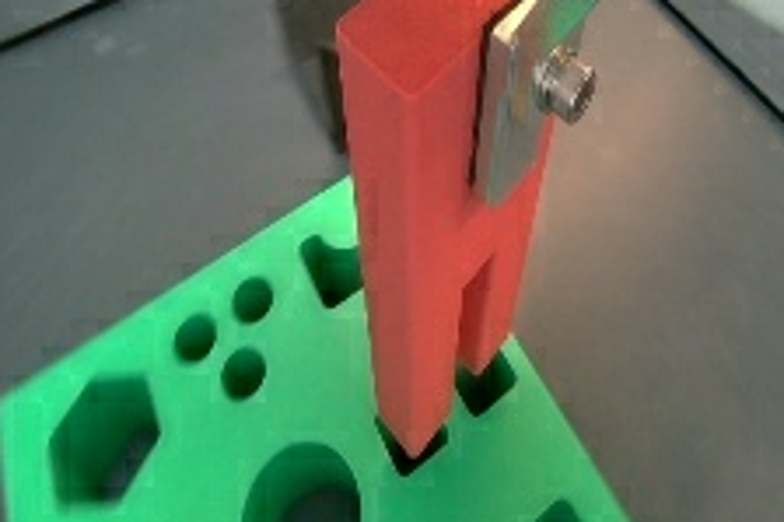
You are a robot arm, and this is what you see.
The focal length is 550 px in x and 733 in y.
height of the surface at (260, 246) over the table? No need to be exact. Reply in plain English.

It's 0.05 m up.

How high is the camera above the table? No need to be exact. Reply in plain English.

It's 0.29 m up.

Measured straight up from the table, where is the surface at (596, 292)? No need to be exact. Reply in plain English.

Its height is 0.00 m.

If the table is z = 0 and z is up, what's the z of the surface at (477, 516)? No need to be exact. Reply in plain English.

Its height is 0.05 m.

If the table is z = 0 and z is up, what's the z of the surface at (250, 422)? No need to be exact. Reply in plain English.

It's 0.05 m up.

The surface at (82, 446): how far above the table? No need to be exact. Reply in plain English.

It's 0.03 m up.

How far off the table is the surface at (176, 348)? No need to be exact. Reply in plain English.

Its height is 0.05 m.

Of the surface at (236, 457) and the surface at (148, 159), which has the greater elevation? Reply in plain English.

The surface at (236, 457) is higher.

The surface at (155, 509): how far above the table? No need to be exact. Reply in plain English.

It's 0.05 m up.

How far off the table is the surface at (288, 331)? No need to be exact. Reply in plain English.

Its height is 0.05 m.

